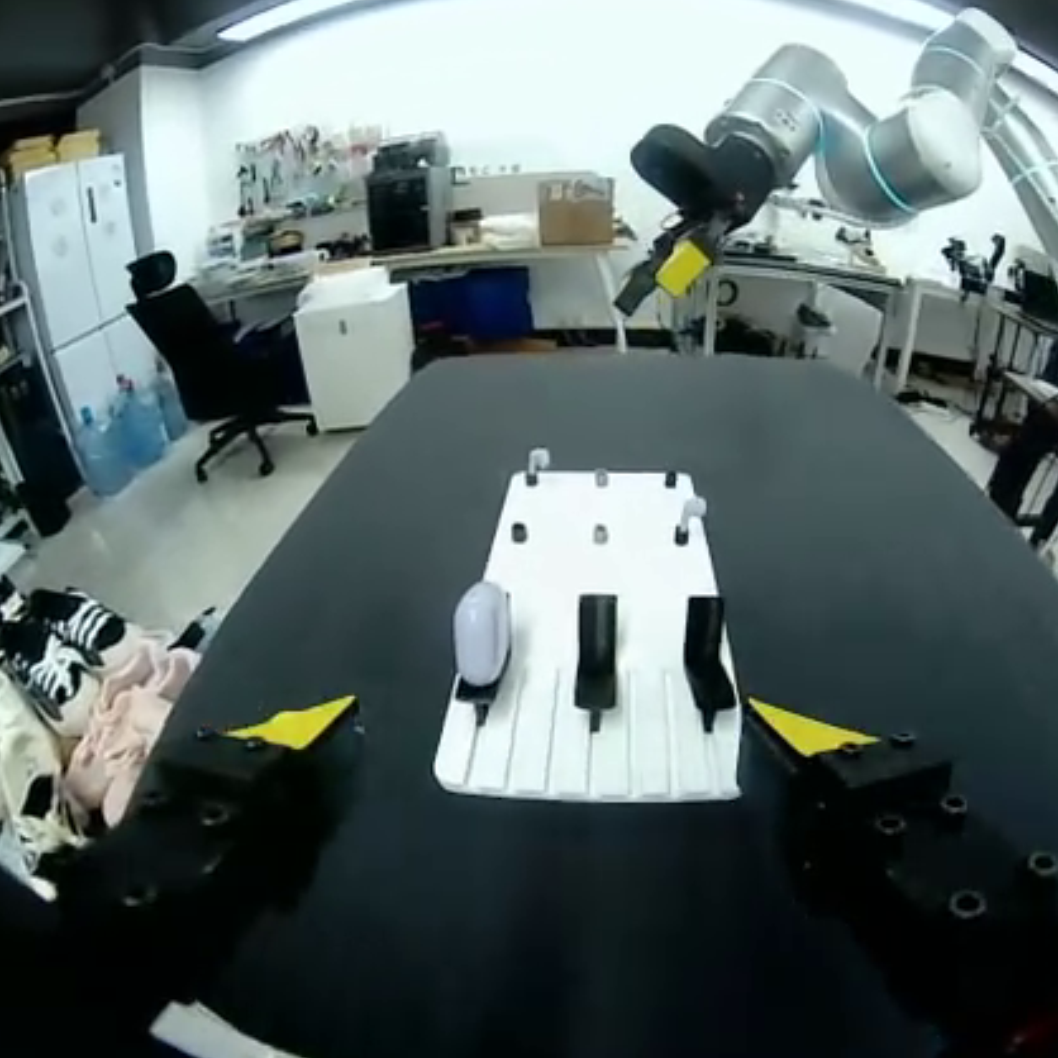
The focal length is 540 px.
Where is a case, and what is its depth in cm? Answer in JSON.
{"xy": [477, 628], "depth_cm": 25.8}
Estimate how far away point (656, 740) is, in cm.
25.4
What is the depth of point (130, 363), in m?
2.41
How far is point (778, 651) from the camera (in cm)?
30.7
